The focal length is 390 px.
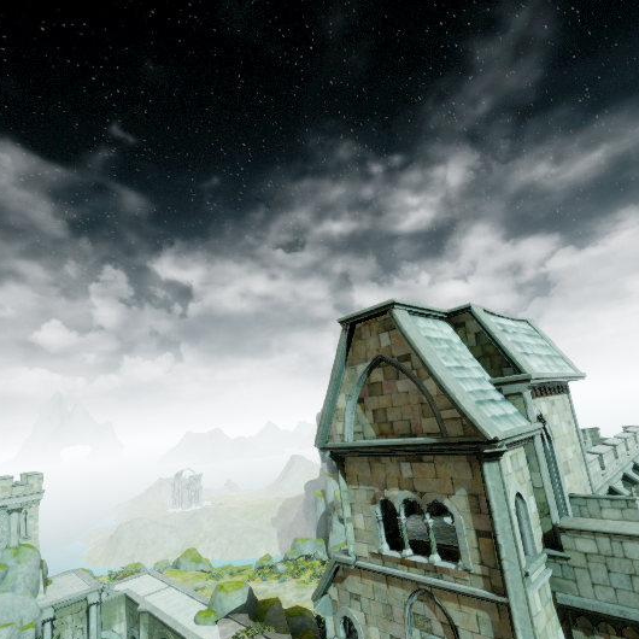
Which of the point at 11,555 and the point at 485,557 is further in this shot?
the point at 11,555

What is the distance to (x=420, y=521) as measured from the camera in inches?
665

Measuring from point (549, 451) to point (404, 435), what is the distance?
5968 mm

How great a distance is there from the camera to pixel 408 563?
39.2ft

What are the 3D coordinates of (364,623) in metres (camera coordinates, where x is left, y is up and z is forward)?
(-1.58, -10.75, 12.82)

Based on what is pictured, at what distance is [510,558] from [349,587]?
6373 mm

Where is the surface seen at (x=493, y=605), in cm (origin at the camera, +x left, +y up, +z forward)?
(-469, -780, 1007)

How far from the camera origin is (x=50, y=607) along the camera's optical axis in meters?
30.0

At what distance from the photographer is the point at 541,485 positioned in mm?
11946

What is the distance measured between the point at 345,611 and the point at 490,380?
9.88m

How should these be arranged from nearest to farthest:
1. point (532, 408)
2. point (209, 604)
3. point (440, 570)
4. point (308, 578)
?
point (440, 570), point (532, 408), point (209, 604), point (308, 578)

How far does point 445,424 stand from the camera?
36.9 feet

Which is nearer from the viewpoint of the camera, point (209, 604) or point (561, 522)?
point (561, 522)

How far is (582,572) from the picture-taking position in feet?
35.1

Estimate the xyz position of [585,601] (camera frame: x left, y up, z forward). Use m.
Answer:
(-7.40, -7.93, 10.55)

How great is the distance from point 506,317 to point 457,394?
23.7 feet

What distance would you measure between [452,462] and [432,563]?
125 inches

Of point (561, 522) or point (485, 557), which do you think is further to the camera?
point (561, 522)

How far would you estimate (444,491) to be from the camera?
11.4 m

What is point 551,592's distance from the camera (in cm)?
1115

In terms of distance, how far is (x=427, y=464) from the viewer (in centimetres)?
1187

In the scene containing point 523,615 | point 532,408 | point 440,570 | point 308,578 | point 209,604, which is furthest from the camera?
point 308,578

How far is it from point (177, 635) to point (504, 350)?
31104 mm
